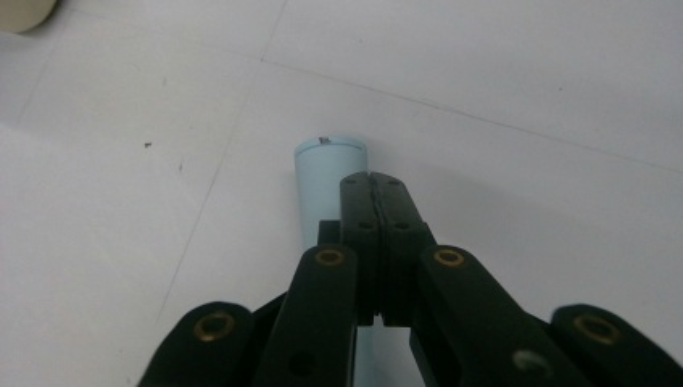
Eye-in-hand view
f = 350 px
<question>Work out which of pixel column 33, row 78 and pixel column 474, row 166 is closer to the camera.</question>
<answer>Pixel column 474, row 166.</answer>
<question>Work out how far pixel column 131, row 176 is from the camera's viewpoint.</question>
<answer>0.176 metres.</answer>
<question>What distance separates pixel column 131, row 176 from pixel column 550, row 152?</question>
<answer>0.199 metres.</answer>
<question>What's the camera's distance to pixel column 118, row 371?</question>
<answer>0.161 metres.</answer>
